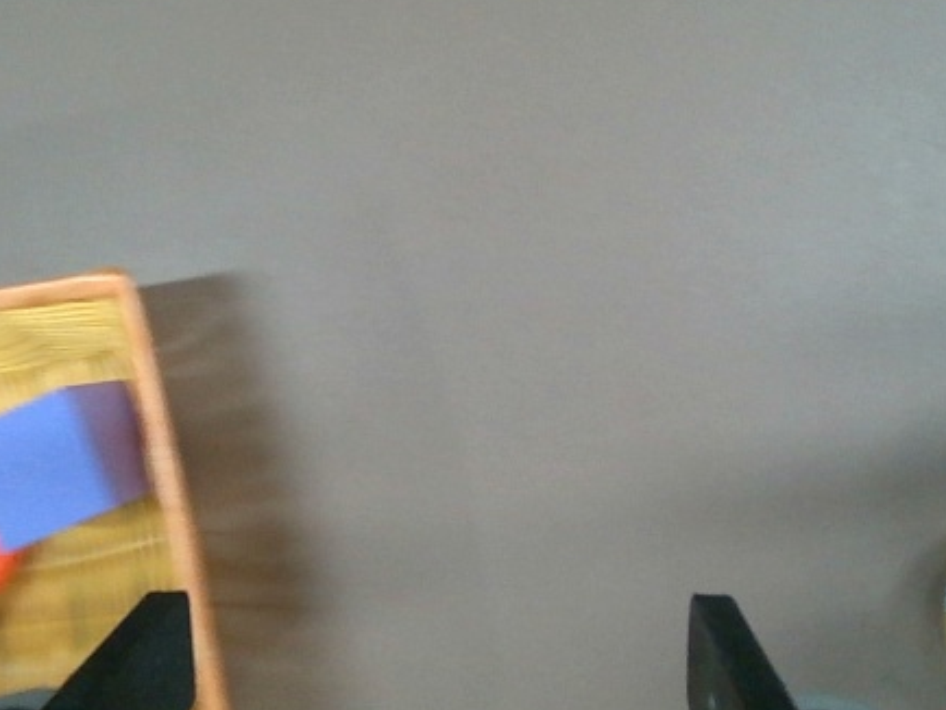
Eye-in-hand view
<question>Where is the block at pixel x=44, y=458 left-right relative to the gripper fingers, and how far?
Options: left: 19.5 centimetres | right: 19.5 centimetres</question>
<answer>left: 19.5 centimetres</answer>
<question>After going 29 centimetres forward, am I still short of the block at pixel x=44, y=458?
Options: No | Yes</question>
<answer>No</answer>
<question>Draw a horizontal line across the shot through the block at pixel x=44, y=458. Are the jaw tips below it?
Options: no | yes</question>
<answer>yes</answer>
